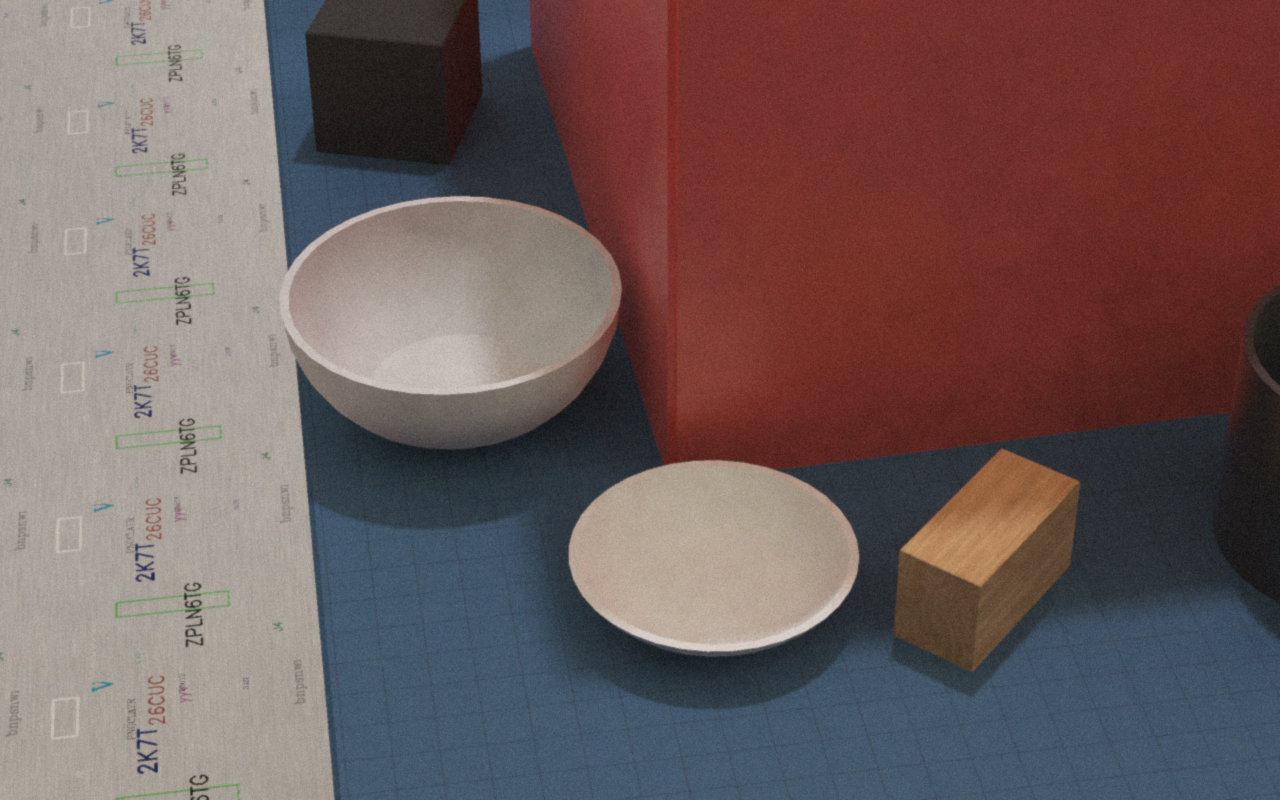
How far does the surface at (382, 733) lie from the point of view of this shot?
[A] 47.9 in [B] 20.7 in [C] 31.5 in [D] 13.6 in
C
How far away does the block @ (985, 559) sit from the point where this was shot?
[A] 16.9 in [B] 31.8 in [C] 59.8 in
B
Taking 130 in as the threshold, is the surface at (256, 647) beyond it from the camera?
[A] No [B] Yes
A
Please tell me the depth of the bowl @ (713, 557) as seen from the camera.
[A] 33.7 in [B] 62.2 in
A
How far is the surface at (965, 239) away from the surface at (871, 159)?
[A] 0.9 in [B] 1.9 in
B
how much deeper in the frame is the surface at (559, 159) than the surface at (965, 239)
[A] 5.4 in [B] 7.8 in
B
Camera-to-surface at (1079, 175) range?
[A] 14.2 in [B] 21.7 in [C] 51.2 in [D] 33.4 in
D
Distance from camera to the surface at (871, 159): does it exceed 80 in?
[A] Yes [B] No
B
